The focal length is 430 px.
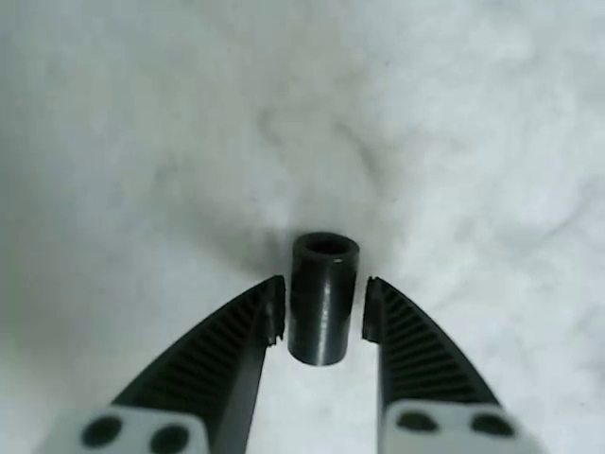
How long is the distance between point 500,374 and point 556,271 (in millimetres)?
42

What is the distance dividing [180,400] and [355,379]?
0.280 feet

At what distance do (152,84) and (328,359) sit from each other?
97mm

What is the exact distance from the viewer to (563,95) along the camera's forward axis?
4.30 inches

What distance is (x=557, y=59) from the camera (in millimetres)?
106

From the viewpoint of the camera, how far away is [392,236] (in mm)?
131

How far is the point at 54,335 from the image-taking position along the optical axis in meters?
0.148

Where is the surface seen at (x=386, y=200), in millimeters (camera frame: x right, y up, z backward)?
(22, 8, -126)

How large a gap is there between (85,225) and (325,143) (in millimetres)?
78

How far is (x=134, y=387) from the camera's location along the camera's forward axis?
0.287ft

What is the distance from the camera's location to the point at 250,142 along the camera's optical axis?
12.0 cm

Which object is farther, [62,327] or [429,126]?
[62,327]

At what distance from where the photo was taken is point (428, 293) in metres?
0.139

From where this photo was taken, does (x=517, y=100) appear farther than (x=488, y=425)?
Yes

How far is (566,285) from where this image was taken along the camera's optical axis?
0.133 m

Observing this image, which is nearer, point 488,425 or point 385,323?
point 488,425

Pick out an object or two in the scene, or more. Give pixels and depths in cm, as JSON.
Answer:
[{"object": "short black cylindrical sleeve", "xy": [323, 274], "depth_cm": 12.5}]

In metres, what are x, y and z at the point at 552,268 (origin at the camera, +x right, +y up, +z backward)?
(0.073, -0.012, -0.131)
